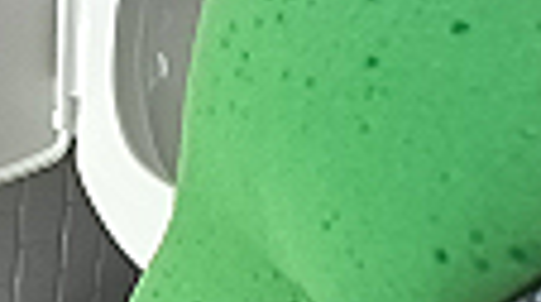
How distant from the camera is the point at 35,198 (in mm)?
792

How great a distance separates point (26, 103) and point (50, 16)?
9.5cm

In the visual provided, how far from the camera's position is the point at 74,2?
430 mm

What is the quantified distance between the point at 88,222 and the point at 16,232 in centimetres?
13.1

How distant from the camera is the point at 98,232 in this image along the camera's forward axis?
0.905 meters

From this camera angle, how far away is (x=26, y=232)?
803mm

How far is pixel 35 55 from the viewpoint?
445 millimetres

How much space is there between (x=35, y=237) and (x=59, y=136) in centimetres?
45.7

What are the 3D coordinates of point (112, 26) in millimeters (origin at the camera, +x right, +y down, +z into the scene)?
(-150, -119, 399)

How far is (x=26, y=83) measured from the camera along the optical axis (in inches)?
17.64

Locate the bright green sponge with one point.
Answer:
[404, 131]

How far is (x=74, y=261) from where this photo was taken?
35.25 inches

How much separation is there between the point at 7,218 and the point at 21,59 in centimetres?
45.0

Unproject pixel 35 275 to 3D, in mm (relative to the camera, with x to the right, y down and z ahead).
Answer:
(-470, 250, 852)

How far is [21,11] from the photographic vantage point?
1.424ft
